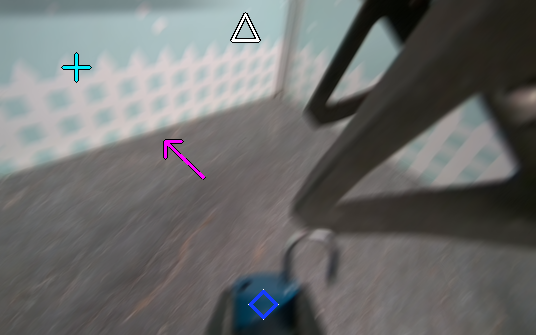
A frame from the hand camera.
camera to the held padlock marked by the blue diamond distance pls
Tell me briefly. That's 8.4 cm.
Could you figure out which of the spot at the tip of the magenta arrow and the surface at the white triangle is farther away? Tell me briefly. I'd go with the surface at the white triangle.
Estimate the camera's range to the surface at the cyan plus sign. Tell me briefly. About 41.5 cm from the camera.
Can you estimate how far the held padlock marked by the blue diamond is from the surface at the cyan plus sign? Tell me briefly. About 53.1 cm.
